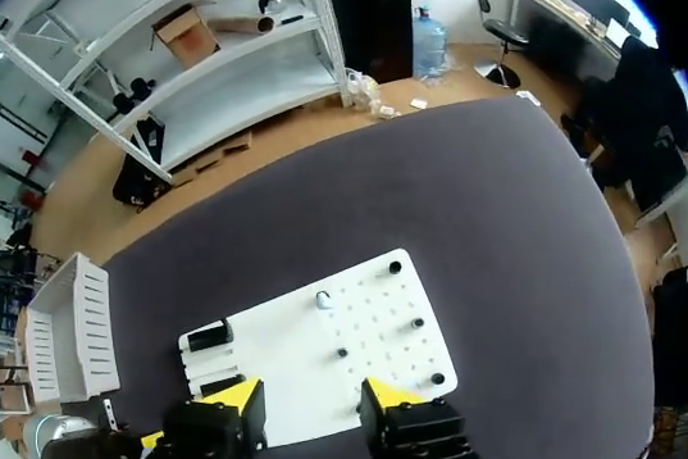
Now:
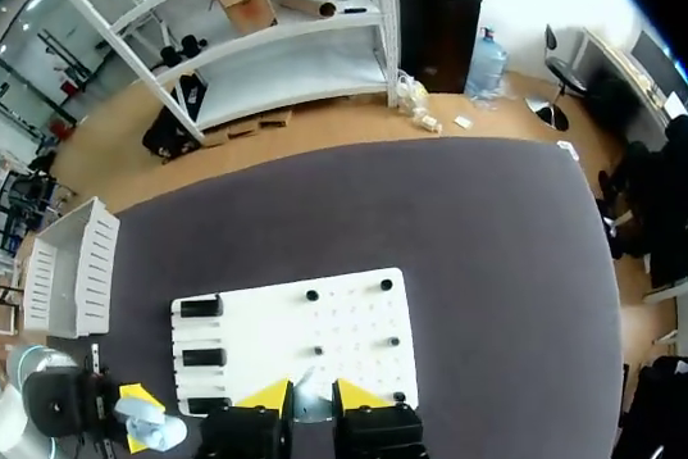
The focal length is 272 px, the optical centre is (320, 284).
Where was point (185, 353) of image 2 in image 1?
[203, 388]
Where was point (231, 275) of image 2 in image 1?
[232, 298]
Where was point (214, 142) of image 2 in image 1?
[183, 180]
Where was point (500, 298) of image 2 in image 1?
[508, 253]
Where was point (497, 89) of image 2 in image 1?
[444, 63]
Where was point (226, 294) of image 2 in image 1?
[232, 317]
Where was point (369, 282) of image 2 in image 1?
[377, 269]
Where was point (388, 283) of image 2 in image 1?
[397, 265]
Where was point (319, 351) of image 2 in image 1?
[343, 353]
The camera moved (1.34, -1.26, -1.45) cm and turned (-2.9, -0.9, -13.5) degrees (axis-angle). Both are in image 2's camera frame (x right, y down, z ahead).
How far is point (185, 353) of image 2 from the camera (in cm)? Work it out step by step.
Match in image 1: (203, 388)
Lens distortion: too large to triangulate
Estimated depth ≈ 28.8 cm
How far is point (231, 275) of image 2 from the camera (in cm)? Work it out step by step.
Match in image 1: (232, 298)
Lens distortion: small
Corrected for the turn = (232, 298) rotated by (2.9, 0.9, 13.5) degrees = (237, 264)
Disparity in y = 264 - 275 = -11 px
Pixels from centre = 264 - 284 = -20 px
Depth = (focal length · move down - pixels from centre · move ahead) / disparity = (272 · (-1.26) - (-20) · (-1.45)) / (-11) = (-342.72 - 29) / (-11) = -371.72 / (-11) = 33.8 cm
